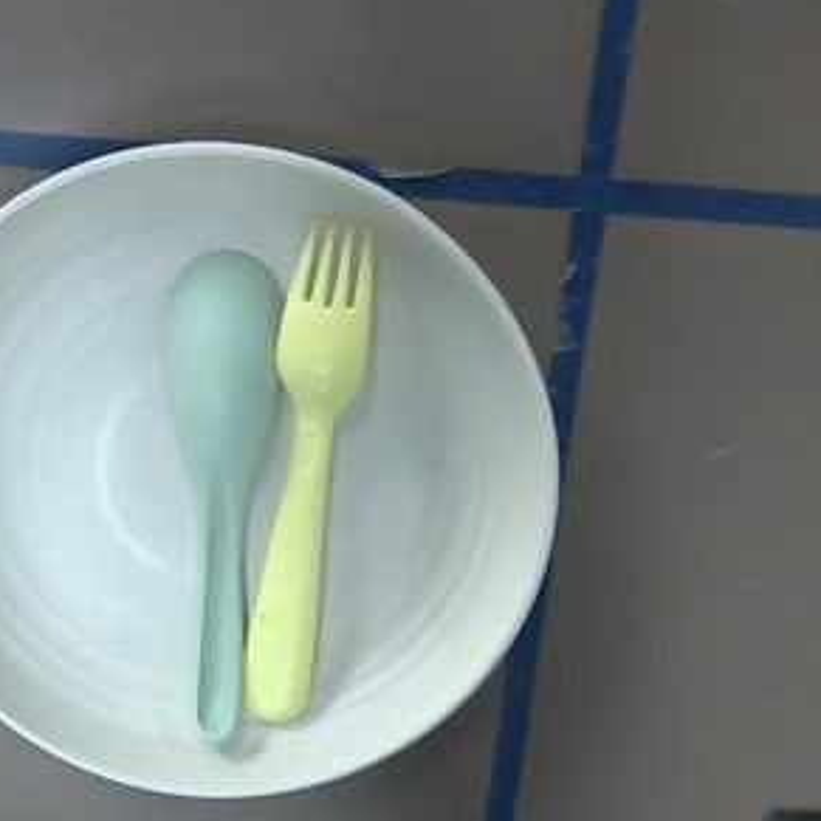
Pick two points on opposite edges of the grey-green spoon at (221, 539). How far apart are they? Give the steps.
Actual size ≈ 15.1 cm
Opposite edges: (221, 252), (221, 743)
Size in pixels = 743 - 252 = 491 px
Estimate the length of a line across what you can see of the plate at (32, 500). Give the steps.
Actual size ≈ 19.9 cm
Opposite edges: (214, 145), (214, 797)
Size in pixels = 797 - 145 = 652 px
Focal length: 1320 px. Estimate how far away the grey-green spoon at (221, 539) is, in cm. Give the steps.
Distance from the camera = focal length × actual size / size in pixels = 1320 × 15.1 / 491 = 40.6 cm
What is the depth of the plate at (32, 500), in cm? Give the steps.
Distance from the camera = focal length × actual size / size in pixels = 1320 × 19.9 / 652 = 40.3 cm
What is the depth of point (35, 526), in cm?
41.0
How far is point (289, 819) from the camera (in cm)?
45.1
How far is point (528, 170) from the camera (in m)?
0.378
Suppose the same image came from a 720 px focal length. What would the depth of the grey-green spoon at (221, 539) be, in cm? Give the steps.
Distance from the camera = focal length × actual size / size in pixels = 720 × 15.1 / 491 = 22.1 cm
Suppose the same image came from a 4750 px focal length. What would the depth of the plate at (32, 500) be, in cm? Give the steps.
Distance from the camera = focal length × actual size / size in pixels = 4750 × 19.9 / 652 = 145.0 cm
